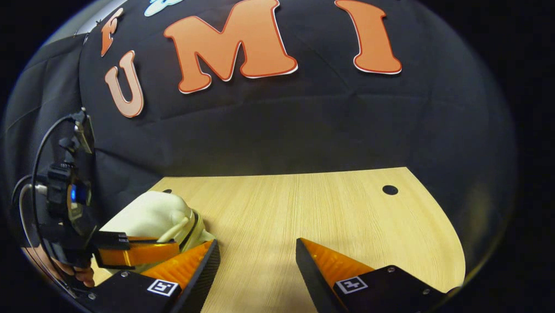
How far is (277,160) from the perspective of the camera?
0.590 meters

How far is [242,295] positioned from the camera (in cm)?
23.1

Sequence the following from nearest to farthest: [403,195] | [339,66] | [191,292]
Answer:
[191,292]
[339,66]
[403,195]

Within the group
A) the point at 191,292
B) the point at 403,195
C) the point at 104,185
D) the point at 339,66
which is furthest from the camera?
the point at 104,185

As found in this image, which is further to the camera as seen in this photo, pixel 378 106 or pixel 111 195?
pixel 111 195

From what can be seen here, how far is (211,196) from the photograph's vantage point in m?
0.562

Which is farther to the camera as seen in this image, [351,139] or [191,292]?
[351,139]

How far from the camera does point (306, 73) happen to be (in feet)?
1.328

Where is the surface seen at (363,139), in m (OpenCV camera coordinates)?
(0.272, -0.064, 0.504)

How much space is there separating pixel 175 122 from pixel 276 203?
0.450 m

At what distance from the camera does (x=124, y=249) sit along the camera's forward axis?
0.119 meters

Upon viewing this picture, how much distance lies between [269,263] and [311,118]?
42.8 centimetres

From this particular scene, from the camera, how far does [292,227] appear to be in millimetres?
403

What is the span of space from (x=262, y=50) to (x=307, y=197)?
473 mm

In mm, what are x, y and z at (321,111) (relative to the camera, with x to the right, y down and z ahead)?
(123, -141, 467)

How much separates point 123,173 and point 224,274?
0.670m

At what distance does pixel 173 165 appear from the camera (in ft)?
2.119

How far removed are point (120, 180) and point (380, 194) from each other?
101.7 cm

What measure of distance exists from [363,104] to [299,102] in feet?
0.614

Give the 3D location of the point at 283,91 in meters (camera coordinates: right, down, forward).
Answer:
(0.021, -0.195, 0.440)

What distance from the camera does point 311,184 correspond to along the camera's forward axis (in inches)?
21.95

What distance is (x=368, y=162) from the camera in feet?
1.829
